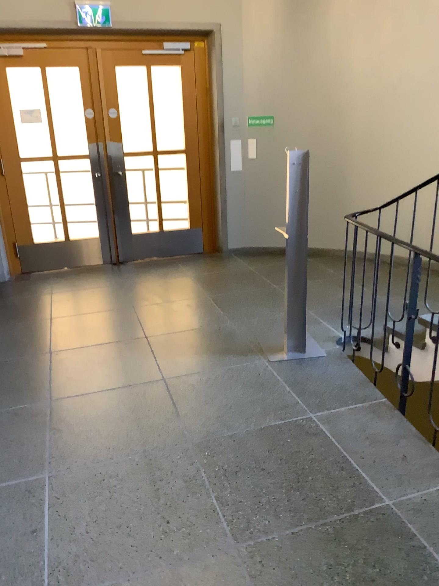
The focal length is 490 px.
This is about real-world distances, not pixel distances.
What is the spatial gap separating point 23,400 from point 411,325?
2247 millimetres

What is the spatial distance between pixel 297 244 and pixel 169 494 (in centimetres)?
172

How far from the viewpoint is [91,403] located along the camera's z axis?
2834mm

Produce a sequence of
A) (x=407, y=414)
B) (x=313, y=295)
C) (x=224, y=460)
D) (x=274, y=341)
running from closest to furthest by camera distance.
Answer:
(x=224, y=460)
(x=407, y=414)
(x=274, y=341)
(x=313, y=295)

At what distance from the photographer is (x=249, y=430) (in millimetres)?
2551

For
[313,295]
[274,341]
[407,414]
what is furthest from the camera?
[313,295]

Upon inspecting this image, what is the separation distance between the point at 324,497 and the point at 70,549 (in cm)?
105

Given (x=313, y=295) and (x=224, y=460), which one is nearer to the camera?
(x=224, y=460)

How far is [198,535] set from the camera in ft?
6.29

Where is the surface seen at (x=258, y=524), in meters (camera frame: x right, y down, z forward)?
(0.16, 0.96, 1.96)

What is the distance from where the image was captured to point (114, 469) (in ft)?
7.48

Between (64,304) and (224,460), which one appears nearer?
(224,460)

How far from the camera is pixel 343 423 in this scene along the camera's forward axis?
257cm

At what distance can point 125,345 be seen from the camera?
3.55 m

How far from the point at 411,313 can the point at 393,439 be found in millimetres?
642

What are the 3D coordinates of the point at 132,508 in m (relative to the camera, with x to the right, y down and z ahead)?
(-0.36, 0.94, 2.06)

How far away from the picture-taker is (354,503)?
2.04 meters

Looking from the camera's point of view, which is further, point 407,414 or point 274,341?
point 274,341

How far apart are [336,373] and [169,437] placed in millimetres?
1177

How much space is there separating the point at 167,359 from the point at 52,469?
118 centimetres

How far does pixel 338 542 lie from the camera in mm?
1862

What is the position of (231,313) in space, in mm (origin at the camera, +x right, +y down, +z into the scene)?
(103, 224, 4039)

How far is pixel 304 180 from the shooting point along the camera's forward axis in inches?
121
